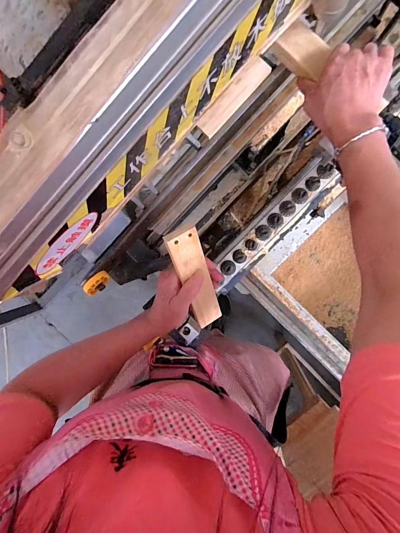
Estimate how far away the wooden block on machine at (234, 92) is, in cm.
42.9
